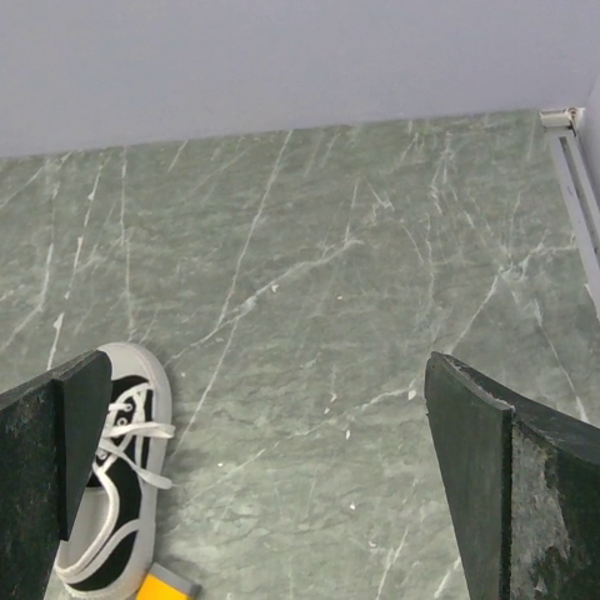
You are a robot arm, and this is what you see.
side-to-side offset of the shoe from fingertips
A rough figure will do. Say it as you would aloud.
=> left by one hundred forty-six millimetres
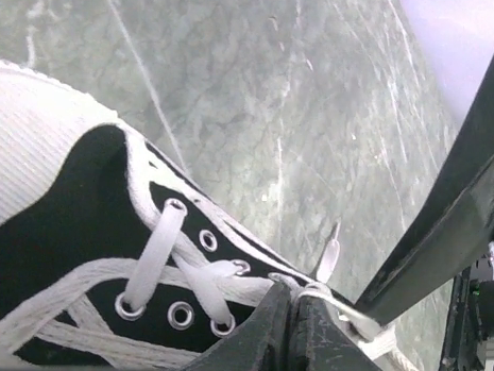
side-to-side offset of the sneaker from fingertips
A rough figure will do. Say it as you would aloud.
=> left by sixty-six millimetres
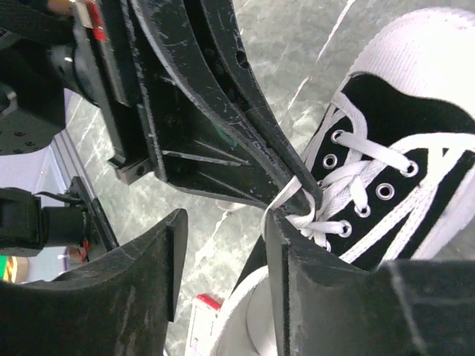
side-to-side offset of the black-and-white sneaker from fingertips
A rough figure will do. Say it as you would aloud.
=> right by ninety-one millimetres
